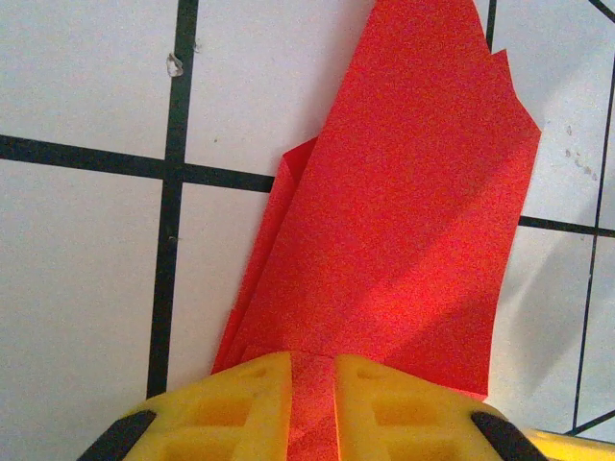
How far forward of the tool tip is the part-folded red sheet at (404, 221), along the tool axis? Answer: ~3.2 centimetres
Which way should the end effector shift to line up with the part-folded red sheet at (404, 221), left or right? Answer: right
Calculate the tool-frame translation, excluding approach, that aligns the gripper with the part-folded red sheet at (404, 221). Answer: right 2.7 centimetres and up 2.6 centimetres
